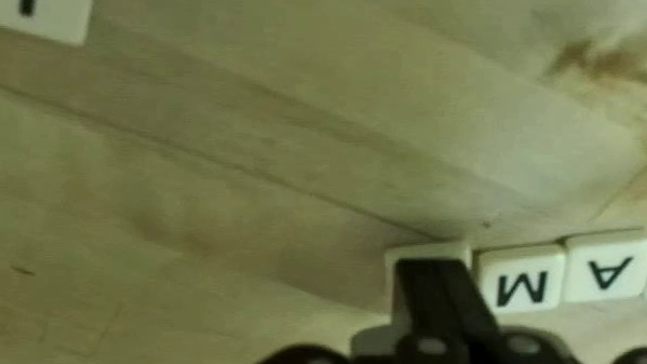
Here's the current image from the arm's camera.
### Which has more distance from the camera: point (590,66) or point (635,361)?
Point (590,66).

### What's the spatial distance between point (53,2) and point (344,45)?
Roughly 4.8 centimetres.

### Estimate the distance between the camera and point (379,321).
Roughly 19.0 centimetres.

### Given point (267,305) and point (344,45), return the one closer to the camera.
Point (344,45).

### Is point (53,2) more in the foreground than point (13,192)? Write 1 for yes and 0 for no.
1

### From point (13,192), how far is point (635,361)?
Roughly 11.8 centimetres.

